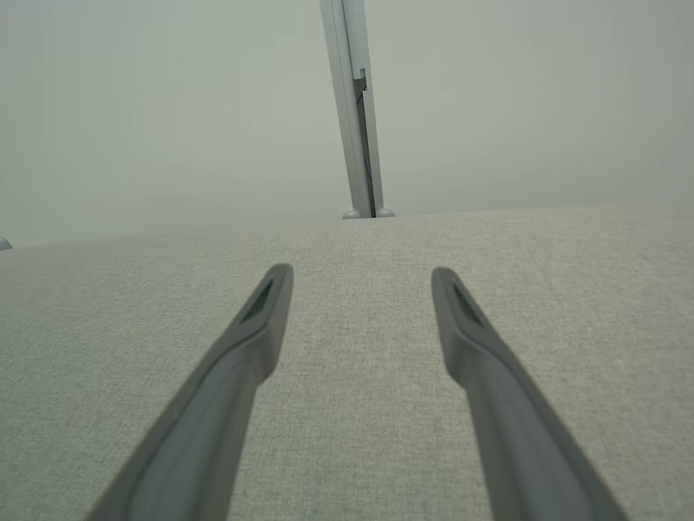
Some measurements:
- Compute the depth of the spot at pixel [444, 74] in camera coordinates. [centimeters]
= 56.7
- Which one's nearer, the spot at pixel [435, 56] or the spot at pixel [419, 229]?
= spot at pixel [419, 229]
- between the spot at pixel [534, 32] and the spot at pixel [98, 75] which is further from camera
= spot at pixel [98, 75]
